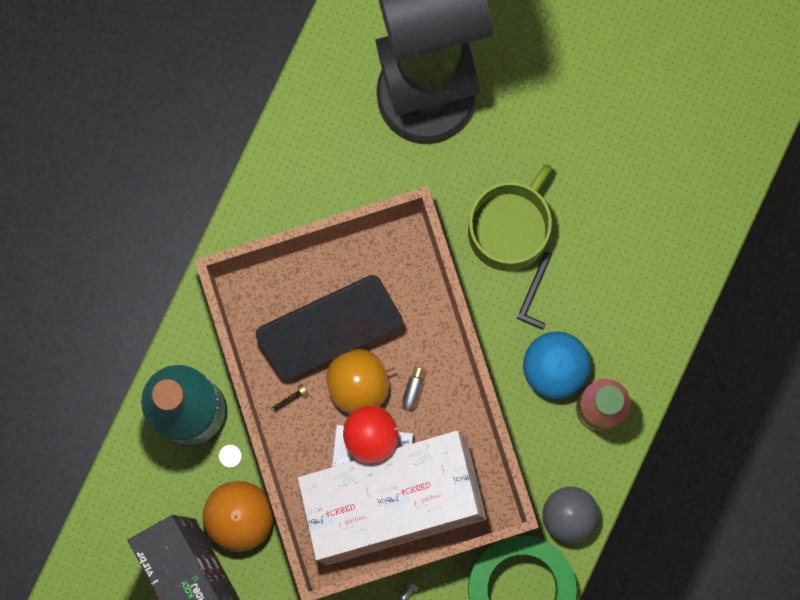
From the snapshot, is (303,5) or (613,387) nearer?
(613,387)

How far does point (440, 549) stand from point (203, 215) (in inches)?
38.34

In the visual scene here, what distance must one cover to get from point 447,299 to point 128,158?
848 millimetres

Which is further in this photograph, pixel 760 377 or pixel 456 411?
pixel 760 377

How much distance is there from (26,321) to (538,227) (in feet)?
3.137

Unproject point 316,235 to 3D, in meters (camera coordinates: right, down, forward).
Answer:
(-0.090, -0.069, 2.742)

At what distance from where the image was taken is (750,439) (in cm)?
347.8

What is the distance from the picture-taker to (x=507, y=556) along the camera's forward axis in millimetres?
2741

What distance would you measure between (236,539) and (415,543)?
0.201m

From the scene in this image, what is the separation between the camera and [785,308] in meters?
3.496

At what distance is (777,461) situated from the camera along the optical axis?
11.401ft

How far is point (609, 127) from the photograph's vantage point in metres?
2.836

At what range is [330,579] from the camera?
278.4 centimetres

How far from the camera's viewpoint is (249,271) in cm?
281.8

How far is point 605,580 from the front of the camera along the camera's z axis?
11.351 ft

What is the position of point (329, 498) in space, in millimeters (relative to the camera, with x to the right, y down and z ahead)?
(-75, 212, 2722)

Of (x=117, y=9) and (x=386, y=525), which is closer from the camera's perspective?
(x=386, y=525)

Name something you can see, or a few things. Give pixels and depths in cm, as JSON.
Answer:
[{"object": "box", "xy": [391, 498], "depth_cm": 270.3}, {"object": "ball", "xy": [556, 365], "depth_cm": 273.6}]
